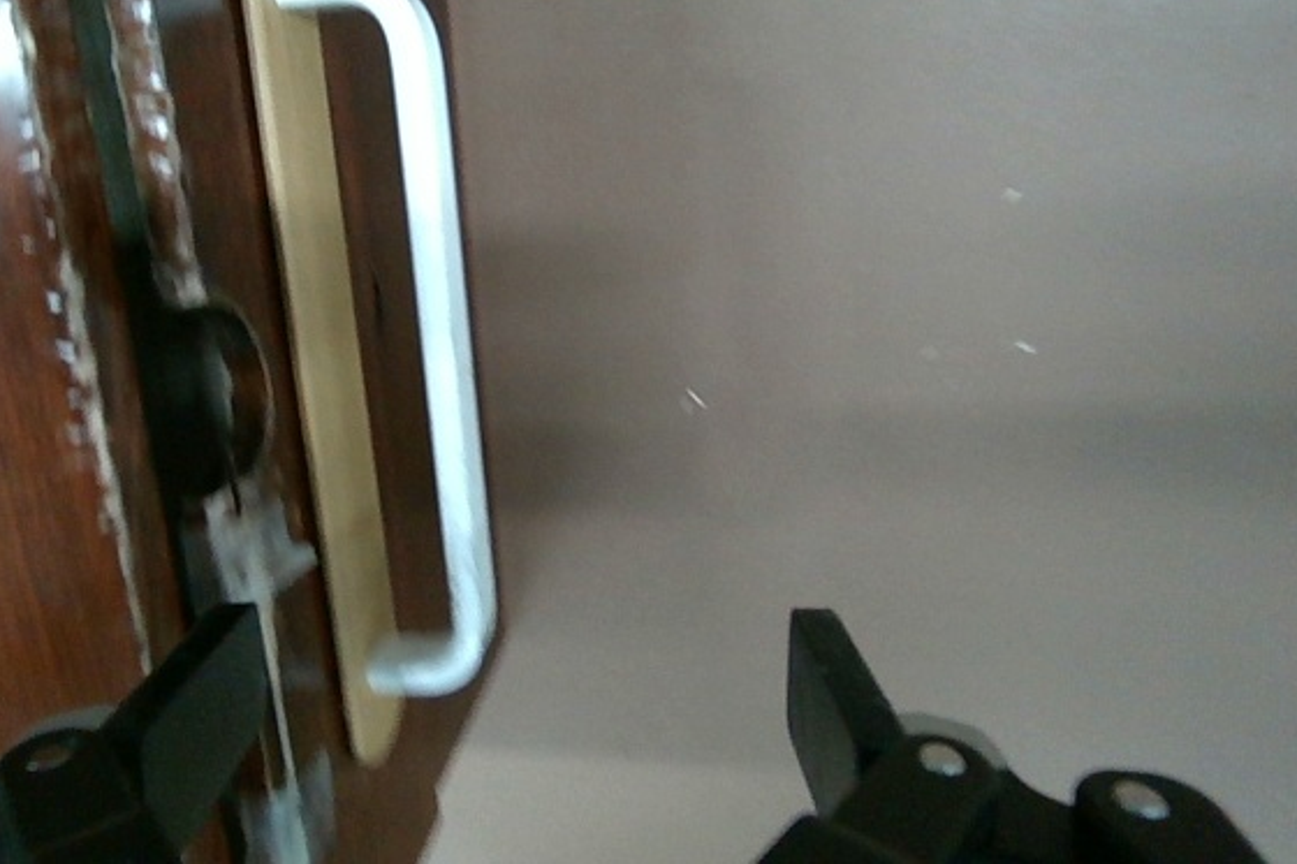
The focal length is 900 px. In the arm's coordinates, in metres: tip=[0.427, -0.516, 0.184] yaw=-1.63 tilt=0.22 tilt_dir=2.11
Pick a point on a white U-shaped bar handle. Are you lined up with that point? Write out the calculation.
White U-shaped bar handle: pixel (413, 665)
Where the gripper would land: (646, 372)
Gap right in the image ≈ -0.038 m
Gap up in the image ≈ -0.031 m
Image right, in the arm's axes = (cos(yaw), sin(yaw)) = (cos(-1.63), sin(-1.63)) = (-0.059, -0.998)
Image up, in the arm's axes = (-sin(yaw), cos(yaw)) = (0.998, -0.059)
Move = gap right × image right + gap up × image up = -0.038 × (-0.059, -0.998) + (-0.031) × (0.998, -0.059) = (-0.029, 0.040) m
Goal = tip + move = (0.427, -0.516) + (-0.029, 0.040) = (0.398, -0.476) m
Distance to move = √((-0.029)² + 0.040²) = 0.049 m
Lined up (within 0.02 m)? 0.049 ≥ 0.02, so no
